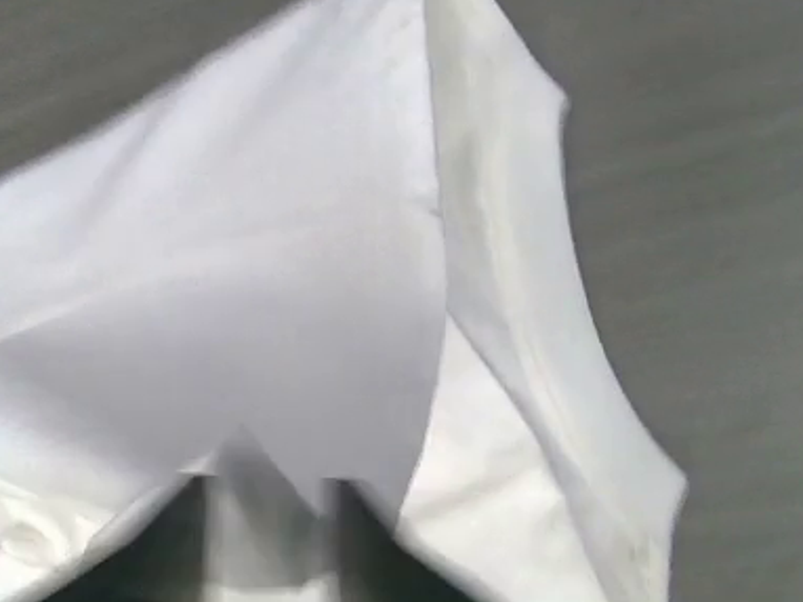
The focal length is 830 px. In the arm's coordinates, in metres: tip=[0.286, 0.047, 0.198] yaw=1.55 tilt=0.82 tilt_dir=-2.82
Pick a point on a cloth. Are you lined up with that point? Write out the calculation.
Cloth: pixel (299, 276)
Going straight down, the gripper lands at: (426, 391)
Gap right in the picture ≈ -0.050 m
Gap up in the picture ≈ 0.043 m
Picture right, in the arm's axes = (cos(yaw), sin(yaw)) = (cos(1.55), sin(1.55)) = (0.021, 1.000)
Picture up, in the arm's axes = (-sin(yaw), cos(yaw)) = (-1.000, 0.021)
Move = gap right · picture right + gap up · picture up = -0.050 · (0.021, 1.000) + 0.043 · (-1.000, 0.021) = (-0.044, -0.049) m
New position = tip + move = (0.286, 0.047) + (-0.044, -0.049) = (0.242, -0.002) m
Length of the move = √((-0.044)² + (-0.049)²) = 0.066 m
Lined up (within 0.02 m)? 0.066 ≥ 0.02, so no
